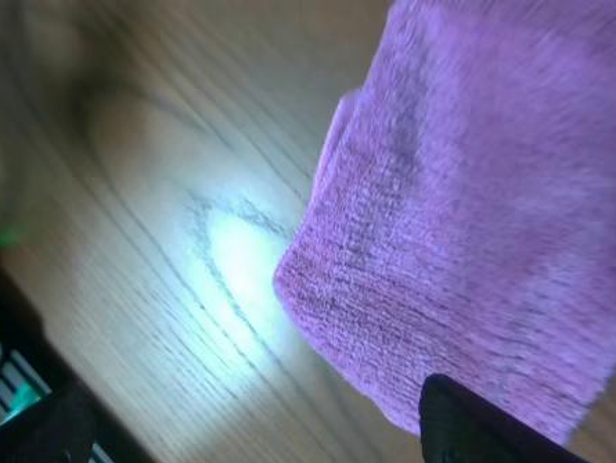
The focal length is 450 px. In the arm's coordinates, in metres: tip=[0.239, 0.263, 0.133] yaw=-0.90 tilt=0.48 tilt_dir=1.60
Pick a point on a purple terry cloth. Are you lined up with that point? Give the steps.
Purple terry cloth: pixel (487, 262)
Where the gripper would land: (357, 278)
Gap right in the image ≈ 0.058 m
Gap up in the image ≈ 0.013 m
Image right, in the arm's axes = (cos(yaw), sin(yaw)) = (cos(-0.90), sin(-0.90)) = (0.622, -0.783)
Image up, in the arm's axes = (-sin(yaw), cos(yaw)) = (0.783, 0.622)
Move = gap right × image right + gap up × image up = 0.058 × (0.622, -0.783) + 0.013 × (0.783, 0.622) = (0.046, -0.037) m
Target = tip + move = (0.239, 0.263) + (0.046, -0.037) = (0.285, 0.226) m
Distance to move = √(0.046² + (-0.037)²) = 0.059 m
Lined up (within 0.02 m)? 0.059 ≥ 0.02, so no
